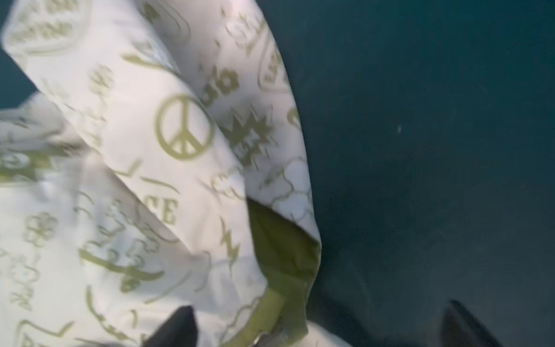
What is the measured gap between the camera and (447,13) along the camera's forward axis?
0.196 meters

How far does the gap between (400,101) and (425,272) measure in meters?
0.099

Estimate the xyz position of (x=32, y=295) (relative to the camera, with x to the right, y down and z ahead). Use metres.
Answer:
(-0.117, 0.054, 0.172)

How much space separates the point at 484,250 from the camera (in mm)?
166

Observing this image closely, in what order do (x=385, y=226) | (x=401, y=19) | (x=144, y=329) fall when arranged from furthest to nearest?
(x=401, y=19) → (x=385, y=226) → (x=144, y=329)

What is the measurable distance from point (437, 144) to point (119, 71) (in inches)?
7.21

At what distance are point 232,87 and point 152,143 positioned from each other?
75mm

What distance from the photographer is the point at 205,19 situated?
0.233m

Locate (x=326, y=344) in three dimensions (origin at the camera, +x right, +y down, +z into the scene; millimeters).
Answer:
(28, 86, 176)

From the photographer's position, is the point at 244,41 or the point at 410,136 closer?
the point at 410,136

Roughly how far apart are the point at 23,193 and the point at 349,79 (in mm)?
193

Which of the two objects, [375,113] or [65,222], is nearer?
[65,222]

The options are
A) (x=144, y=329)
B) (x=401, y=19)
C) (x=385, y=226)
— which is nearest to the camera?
(x=144, y=329)

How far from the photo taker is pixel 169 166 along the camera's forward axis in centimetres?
16.7

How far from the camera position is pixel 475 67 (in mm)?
184

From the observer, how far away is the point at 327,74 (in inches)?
8.43

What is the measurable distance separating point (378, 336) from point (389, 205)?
0.068 metres

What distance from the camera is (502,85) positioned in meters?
0.178

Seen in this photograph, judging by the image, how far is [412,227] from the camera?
179 millimetres

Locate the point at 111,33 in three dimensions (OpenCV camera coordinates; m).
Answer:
(-0.085, -0.069, 0.166)

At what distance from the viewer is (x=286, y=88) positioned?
209mm

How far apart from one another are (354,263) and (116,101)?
6.05 inches

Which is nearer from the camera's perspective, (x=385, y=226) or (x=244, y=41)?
(x=385, y=226)
